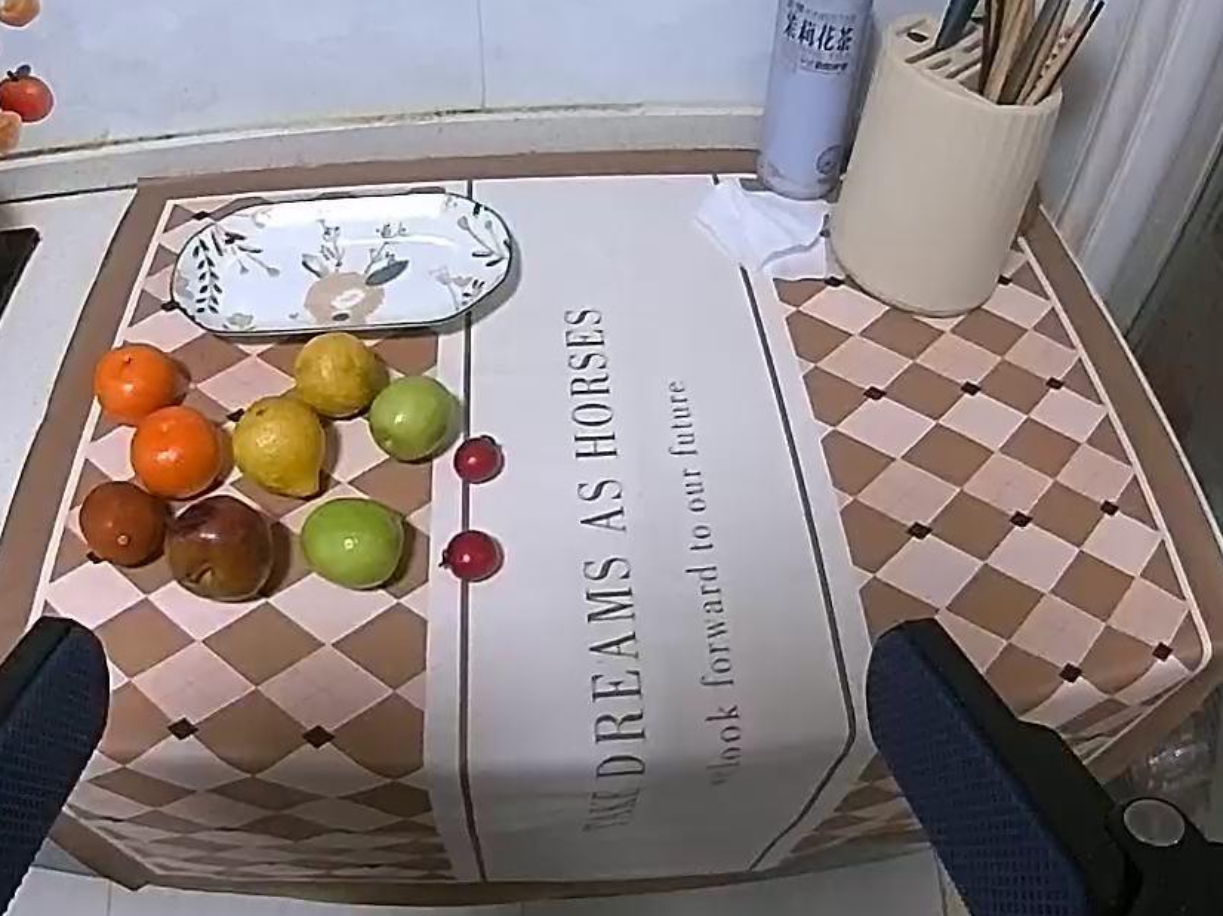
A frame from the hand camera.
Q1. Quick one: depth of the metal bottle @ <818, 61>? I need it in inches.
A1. 27.2 in or so.

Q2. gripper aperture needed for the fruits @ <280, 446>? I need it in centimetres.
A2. That'd be about 6.3 cm.

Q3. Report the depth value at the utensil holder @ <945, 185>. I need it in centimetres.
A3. It's 60.5 cm away.

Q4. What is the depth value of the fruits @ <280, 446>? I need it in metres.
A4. I'd say 0.580 m.

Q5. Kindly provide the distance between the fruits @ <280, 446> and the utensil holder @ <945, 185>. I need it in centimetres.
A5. Looks like 50.4 cm.

